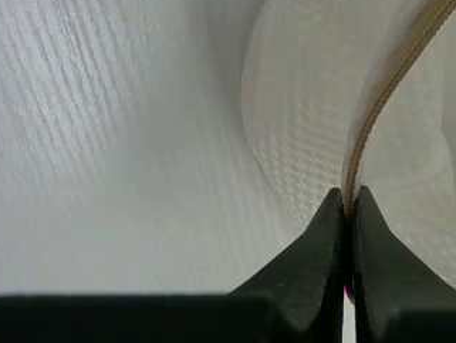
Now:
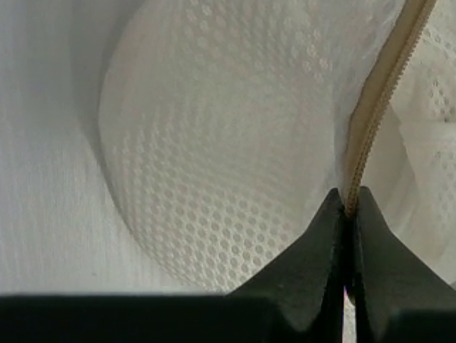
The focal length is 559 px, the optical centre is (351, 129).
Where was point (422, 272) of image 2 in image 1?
on the gripper
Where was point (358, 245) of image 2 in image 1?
on the gripper
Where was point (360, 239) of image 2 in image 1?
on the gripper
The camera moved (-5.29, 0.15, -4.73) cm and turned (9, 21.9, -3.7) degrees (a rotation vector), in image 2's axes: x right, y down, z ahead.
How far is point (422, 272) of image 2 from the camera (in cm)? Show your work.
Same point in image 1: it moves with the camera, so can't triangulate
Estimated depth ≈ 9.1 cm
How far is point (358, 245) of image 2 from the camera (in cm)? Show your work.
Same point in image 1: it moves with the camera, so can't triangulate
Estimated depth ≈ 10.3 cm
